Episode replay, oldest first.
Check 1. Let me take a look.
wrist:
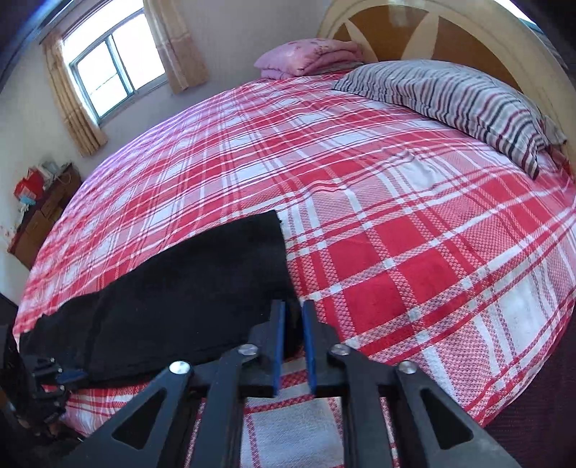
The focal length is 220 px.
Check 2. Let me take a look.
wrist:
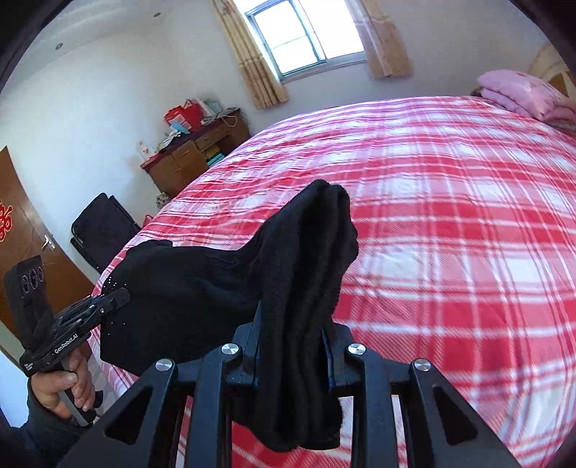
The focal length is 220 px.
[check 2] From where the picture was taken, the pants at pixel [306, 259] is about 119 mm away.
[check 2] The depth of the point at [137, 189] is 1897 mm.
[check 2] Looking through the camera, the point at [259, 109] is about 2041 mm away.
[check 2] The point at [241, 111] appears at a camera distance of 2256 mm.
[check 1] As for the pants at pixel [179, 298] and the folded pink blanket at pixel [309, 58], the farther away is the folded pink blanket.
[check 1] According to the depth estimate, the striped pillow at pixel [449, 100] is 255 mm from the camera.
